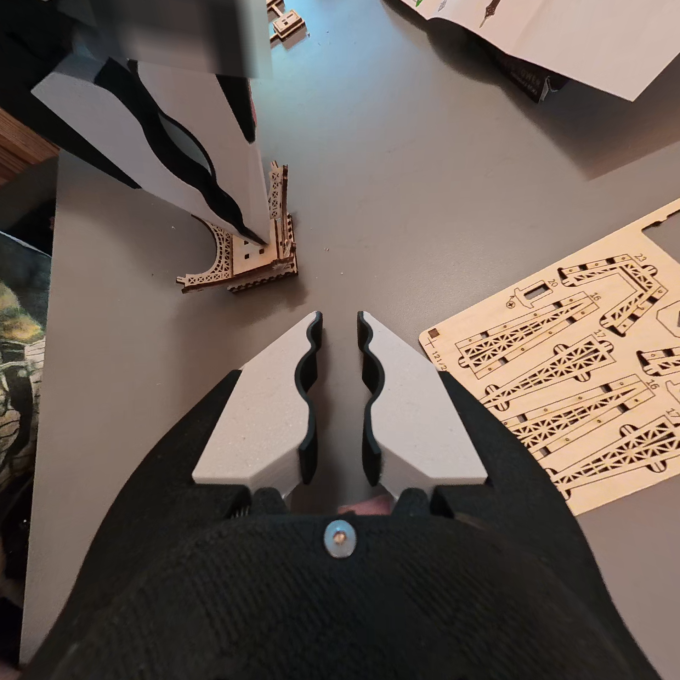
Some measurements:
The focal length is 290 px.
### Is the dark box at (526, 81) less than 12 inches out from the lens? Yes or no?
Yes.

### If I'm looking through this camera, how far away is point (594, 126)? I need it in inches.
6.0 inches.

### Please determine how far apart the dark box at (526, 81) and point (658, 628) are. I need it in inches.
10.1 inches.

